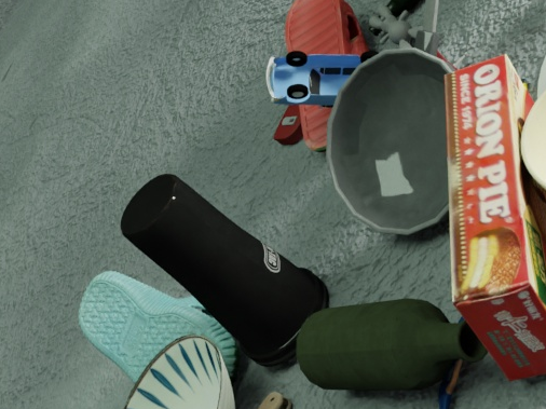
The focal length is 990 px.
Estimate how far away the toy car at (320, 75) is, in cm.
111.1
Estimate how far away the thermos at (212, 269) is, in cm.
96.6
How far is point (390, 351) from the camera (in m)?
0.774
